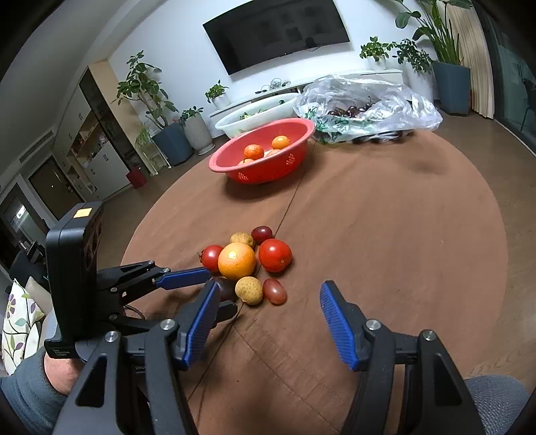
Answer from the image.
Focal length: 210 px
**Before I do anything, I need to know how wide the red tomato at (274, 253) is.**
0.032 m.

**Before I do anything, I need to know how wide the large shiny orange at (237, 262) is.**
0.037 m.

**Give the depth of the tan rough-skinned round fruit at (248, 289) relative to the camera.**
0.177 m.

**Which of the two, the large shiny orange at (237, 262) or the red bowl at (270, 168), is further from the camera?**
The red bowl.

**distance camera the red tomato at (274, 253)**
0.188 m.

